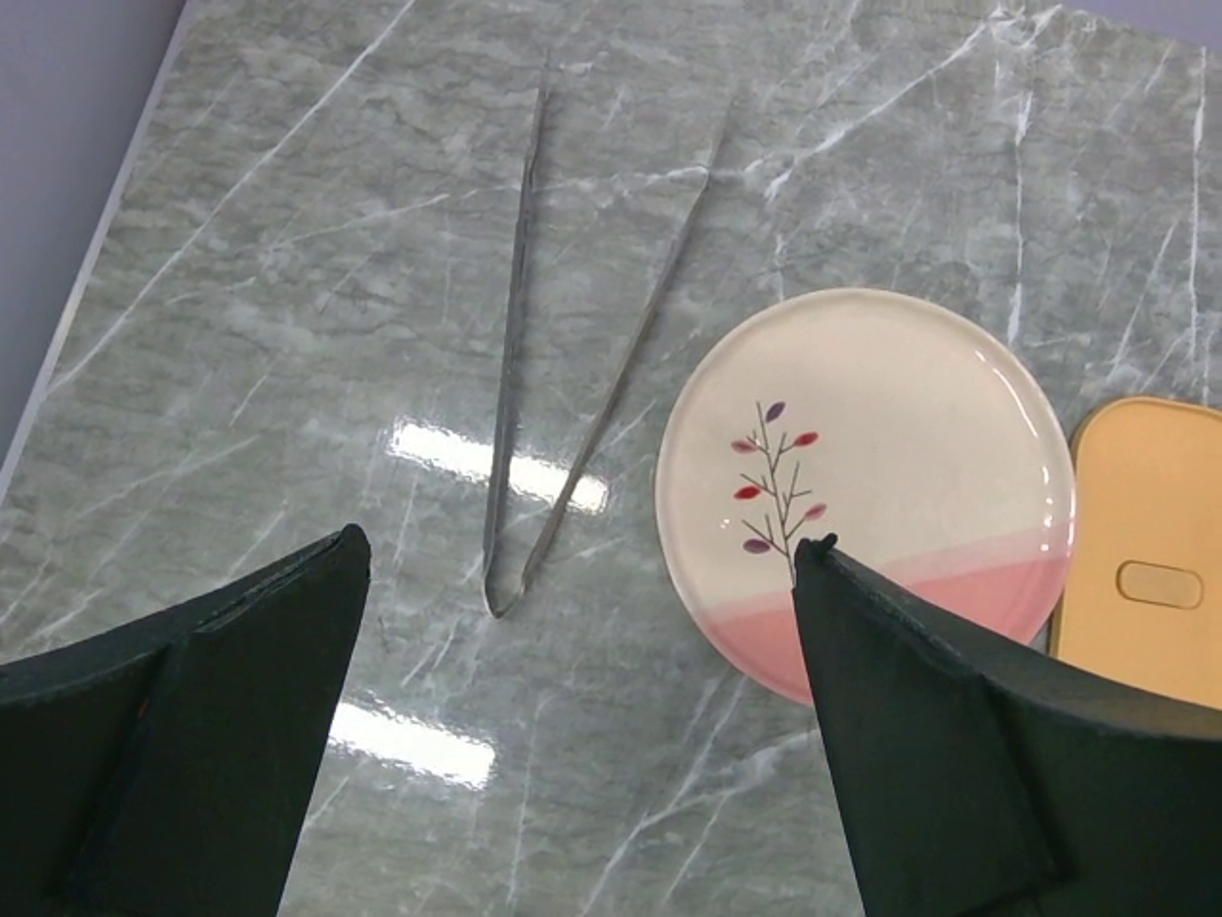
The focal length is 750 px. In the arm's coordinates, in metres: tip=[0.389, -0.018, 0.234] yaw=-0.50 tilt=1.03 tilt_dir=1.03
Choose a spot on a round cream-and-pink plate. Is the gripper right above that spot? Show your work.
Round cream-and-pink plate: at (863, 415)
Where the gripper would land: (564, 564)
Error right in the image ≈ 0.148 m
Error up in the image ≈ 0.077 m
Image right, in the arm's axes = (cos(yaw), sin(yaw)) = (cos(-0.50), sin(-0.50)) = (0.878, -0.479)
Image up, in the arm's axes = (-sin(yaw), cos(yaw)) = (0.479, 0.878)
Move = error right × image right + error up × image up = 0.148 × (0.878, -0.479) + 0.077 × (0.479, 0.878) = (0.167, -0.003) m
Target = tip + move = (0.389, -0.018) + (0.167, -0.003) = (0.556, -0.021) m
Length of the move = √(0.167² + (-0.003)²) = 0.167 m
Lined up (within 0.02 m)? 0.167 ≥ 0.02, so no
